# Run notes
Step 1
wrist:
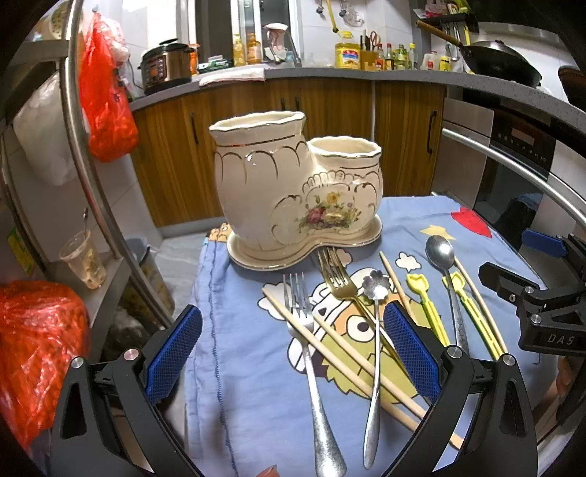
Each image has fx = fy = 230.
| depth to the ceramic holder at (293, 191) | 7 in |
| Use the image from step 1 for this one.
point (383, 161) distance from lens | 37 in |
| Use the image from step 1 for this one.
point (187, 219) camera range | 44 in |
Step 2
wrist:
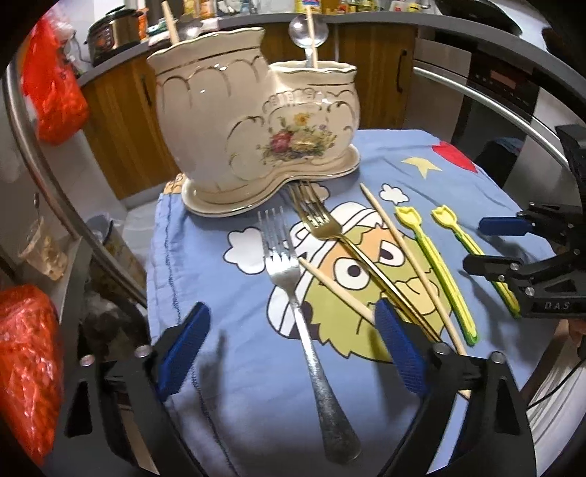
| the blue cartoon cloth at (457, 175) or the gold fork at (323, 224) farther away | the blue cartoon cloth |
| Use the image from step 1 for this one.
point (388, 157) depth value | 35 in |
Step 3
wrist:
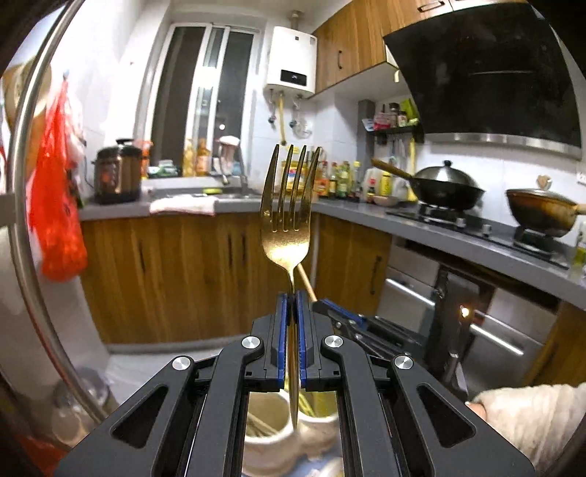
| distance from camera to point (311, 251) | 45 in |
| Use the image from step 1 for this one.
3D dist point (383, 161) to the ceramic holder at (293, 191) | 37 in |
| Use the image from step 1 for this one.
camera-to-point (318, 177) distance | 8 in |
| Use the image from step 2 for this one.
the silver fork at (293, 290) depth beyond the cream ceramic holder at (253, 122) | 1 in |
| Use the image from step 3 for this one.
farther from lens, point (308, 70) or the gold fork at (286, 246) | point (308, 70) |
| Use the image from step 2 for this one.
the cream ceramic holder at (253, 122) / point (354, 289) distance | 5 in |
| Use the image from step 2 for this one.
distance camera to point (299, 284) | 6 in |
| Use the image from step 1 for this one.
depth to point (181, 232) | 46 in |
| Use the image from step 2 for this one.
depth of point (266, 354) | 5 in |
